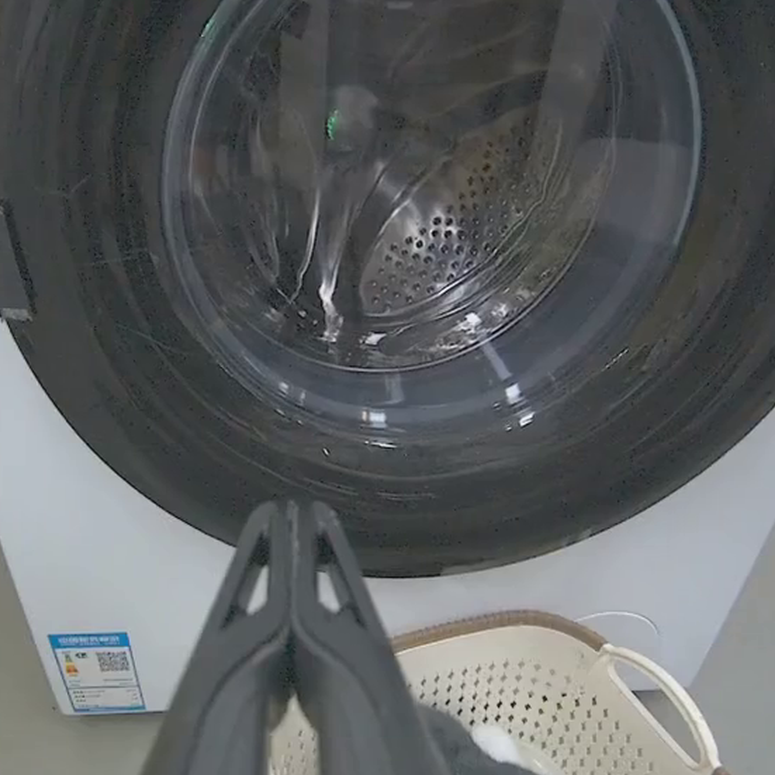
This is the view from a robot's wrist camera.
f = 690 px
For the warning label near x=92, y=656, the width is 6.8 centimeters.
Seen from the camera, the warning label near x=92, y=656 lies at a depth of 60.6 centimeters.
